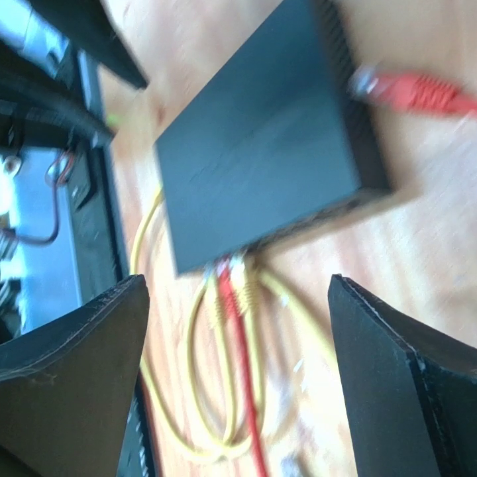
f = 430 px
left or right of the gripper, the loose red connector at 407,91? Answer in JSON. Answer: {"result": "right"}
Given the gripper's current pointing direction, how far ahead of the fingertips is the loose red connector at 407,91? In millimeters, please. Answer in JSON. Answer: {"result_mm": 73}
